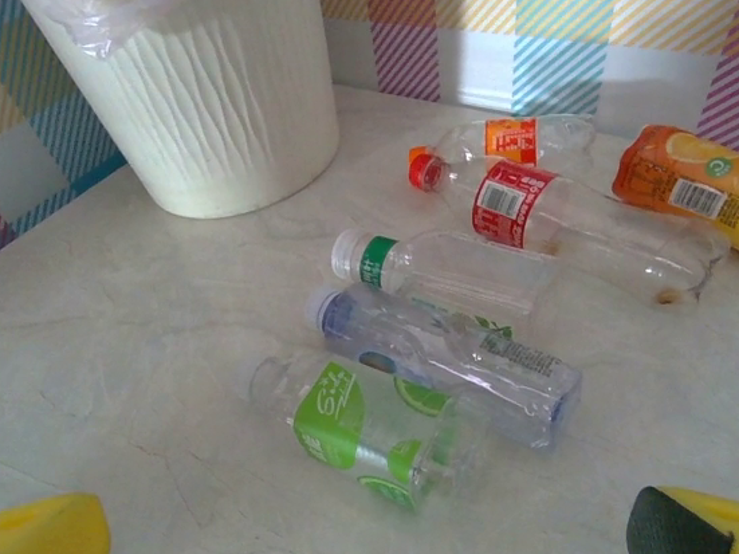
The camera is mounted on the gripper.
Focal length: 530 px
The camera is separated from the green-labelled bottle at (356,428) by 27.4cm.
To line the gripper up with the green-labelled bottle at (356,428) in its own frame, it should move 0.4cm left and 9.9cm down.
